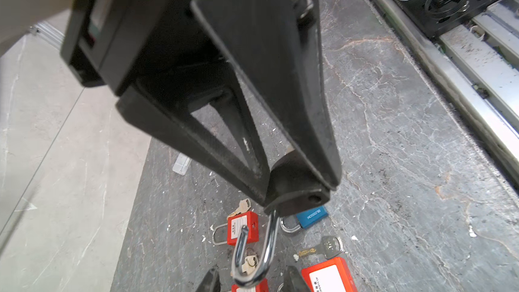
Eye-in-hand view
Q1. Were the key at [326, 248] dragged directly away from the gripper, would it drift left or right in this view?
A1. right

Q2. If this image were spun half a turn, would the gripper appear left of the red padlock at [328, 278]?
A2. no

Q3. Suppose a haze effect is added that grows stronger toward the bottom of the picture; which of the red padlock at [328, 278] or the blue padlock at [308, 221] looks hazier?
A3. the red padlock

